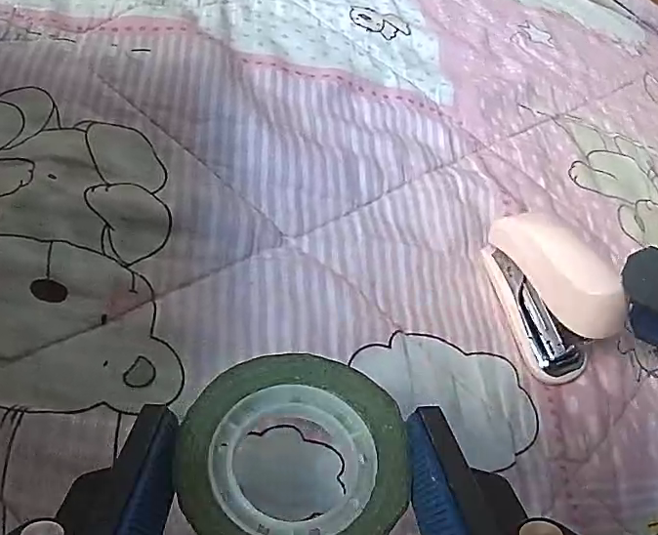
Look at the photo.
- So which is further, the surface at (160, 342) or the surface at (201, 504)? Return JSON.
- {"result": "surface at (160, 342)"}
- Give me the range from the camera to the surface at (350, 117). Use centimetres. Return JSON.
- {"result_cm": 24.0}
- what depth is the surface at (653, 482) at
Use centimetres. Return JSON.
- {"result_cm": 18.7}
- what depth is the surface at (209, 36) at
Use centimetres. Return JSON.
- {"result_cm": 23.7}
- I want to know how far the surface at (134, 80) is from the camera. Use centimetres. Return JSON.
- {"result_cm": 20.8}
